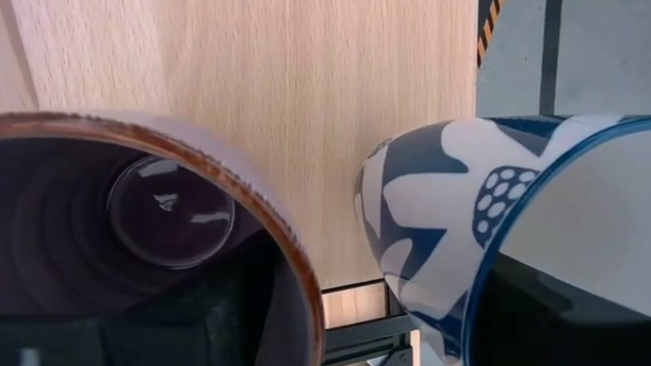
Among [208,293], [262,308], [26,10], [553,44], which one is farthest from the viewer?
[553,44]

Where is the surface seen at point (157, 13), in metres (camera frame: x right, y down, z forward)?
(-0.067, -0.068, 0.137)

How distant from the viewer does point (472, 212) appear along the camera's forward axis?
7.8 centimetres

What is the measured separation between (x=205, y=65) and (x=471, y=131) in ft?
0.358

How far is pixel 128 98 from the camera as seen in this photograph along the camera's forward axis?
0.141 m

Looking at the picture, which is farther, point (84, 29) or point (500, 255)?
point (84, 29)

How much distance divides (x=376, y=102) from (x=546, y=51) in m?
1.481

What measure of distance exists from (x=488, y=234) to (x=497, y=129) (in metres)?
0.035

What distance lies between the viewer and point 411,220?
0.095 metres

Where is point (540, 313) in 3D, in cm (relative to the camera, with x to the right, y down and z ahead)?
(3.9, 2.3, 6.1)

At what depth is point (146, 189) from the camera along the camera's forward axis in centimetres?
14.9

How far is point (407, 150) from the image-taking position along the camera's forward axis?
0.117 metres

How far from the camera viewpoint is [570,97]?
1383 millimetres

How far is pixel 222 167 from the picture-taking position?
6.8 cm

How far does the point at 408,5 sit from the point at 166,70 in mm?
112

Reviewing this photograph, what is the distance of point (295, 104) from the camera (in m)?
0.158

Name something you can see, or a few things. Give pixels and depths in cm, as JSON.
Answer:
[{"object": "blue-and-white patterned mug", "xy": [457, 217], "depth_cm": 8.2}]

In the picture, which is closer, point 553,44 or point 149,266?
point 149,266
